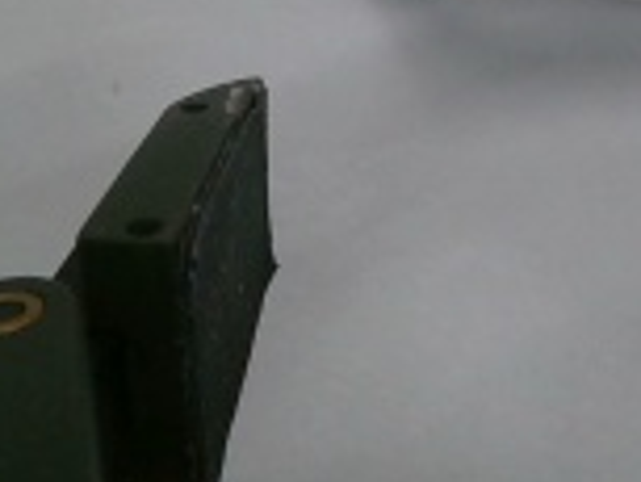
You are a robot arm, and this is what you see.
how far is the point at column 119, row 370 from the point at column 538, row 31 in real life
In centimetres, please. 12.2
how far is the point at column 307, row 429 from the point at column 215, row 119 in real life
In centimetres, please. 6.2
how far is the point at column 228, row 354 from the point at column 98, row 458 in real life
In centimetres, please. 2.7
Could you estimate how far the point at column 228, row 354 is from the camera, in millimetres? 87
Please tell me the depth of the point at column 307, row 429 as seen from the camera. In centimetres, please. 14.1
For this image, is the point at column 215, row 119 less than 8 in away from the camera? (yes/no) yes
